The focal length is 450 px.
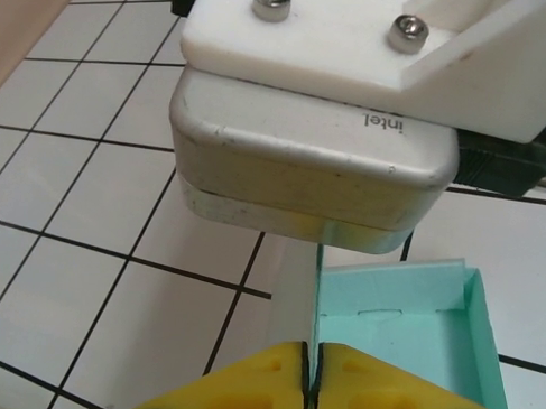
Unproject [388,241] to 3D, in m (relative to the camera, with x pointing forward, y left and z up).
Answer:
(0.075, -0.020, -0.006)

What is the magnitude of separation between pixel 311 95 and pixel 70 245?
0.358 metres

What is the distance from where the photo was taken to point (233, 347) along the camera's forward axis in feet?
0.923

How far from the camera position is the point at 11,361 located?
1.093ft

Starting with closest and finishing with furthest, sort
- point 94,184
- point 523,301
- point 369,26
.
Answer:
1. point 369,26
2. point 523,301
3. point 94,184

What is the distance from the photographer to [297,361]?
0.081 metres

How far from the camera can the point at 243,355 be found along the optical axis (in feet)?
0.907

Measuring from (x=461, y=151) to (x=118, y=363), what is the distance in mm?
298

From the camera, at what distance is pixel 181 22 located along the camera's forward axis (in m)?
0.487

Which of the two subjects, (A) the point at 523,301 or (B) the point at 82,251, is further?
(B) the point at 82,251

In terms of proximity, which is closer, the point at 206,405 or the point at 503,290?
the point at 206,405

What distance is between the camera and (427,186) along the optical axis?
0.059 m

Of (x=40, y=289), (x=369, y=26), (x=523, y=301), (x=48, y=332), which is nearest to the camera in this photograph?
(x=369, y=26)

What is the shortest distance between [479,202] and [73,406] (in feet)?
0.968

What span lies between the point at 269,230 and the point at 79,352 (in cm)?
29.2

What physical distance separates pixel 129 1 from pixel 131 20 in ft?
0.142

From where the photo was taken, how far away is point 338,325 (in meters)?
0.263

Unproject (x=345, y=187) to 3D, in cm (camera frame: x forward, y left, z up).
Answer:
(6.2, -1.0, 0.2)

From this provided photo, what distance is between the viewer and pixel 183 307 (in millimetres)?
308

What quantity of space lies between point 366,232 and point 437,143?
20 millimetres

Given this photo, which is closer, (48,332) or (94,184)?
(48,332)

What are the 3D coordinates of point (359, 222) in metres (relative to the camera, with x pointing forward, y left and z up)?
(0.070, -0.014, -0.003)

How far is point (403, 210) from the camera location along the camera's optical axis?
0.213ft
